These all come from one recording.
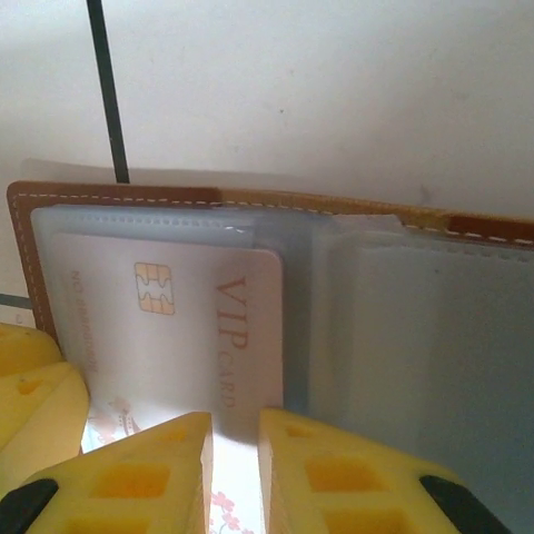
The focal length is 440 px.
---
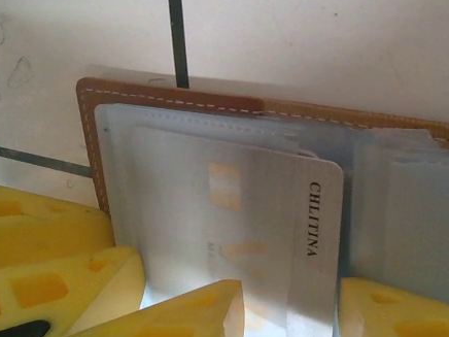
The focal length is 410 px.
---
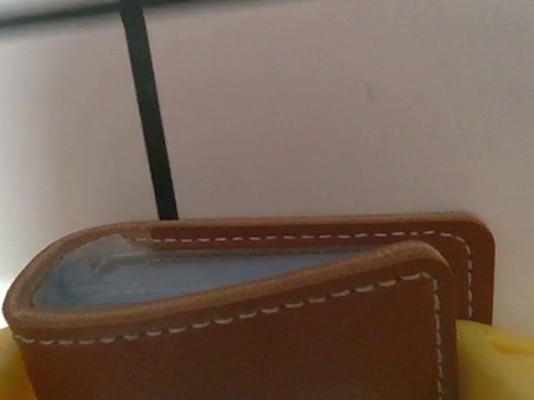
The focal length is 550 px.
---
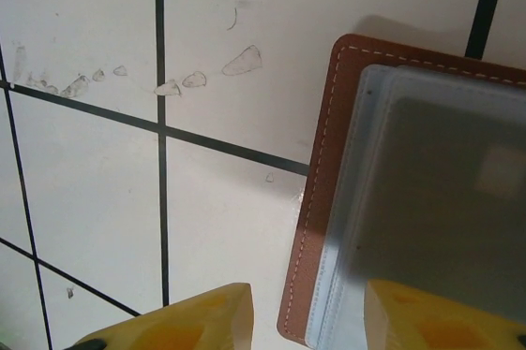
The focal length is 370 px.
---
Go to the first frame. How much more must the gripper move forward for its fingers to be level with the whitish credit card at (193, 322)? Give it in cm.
About 0.7 centimeters.
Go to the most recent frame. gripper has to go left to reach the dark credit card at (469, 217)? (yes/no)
No.
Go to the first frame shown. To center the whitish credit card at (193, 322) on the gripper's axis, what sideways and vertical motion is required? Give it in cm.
0.9 centimeters to the left, then 2.3 centimeters up.
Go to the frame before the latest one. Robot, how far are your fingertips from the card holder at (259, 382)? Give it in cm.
About 1.6 centimeters.
